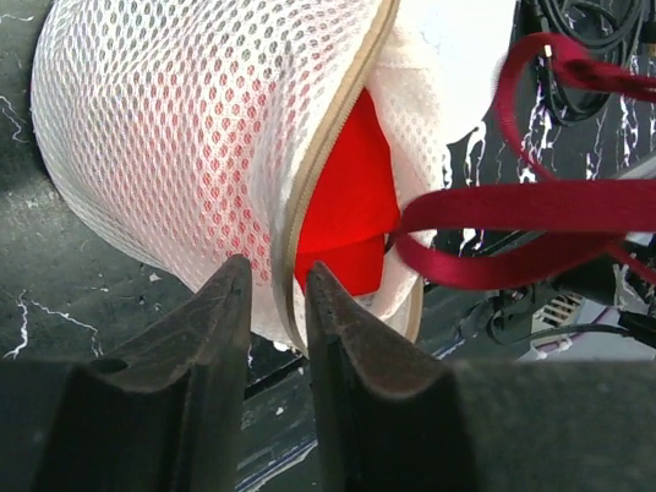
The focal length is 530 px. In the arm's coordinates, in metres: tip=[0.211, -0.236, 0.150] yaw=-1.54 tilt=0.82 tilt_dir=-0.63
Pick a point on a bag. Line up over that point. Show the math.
Bag: pixel (227, 149)
Where the gripper would land: (275, 266)
Error right in the picture ≈ -0.004 m
Error up in the picture ≈ 0.030 m
Picture right, in the arm's axes = (cos(yaw), sin(yaw)) = (cos(-1.54), sin(-1.54)) = (0.031, -1.000)
Picture up, in the arm's axes = (-sin(yaw), cos(yaw)) = (1.000, 0.031)
Move = error right × picture right + error up × picture up = -0.004 × (0.031, -1.000) + 0.030 × (1.000, 0.031) = (0.030, 0.005) m
New position = tip + move = (0.211, -0.236) + (0.030, 0.005) = (0.241, -0.231) m
Length of the move = √(0.030² + 0.005²) = 0.030 m
Lined up already (within 0.02 m)? 0.030 ≥ 0.02, so no
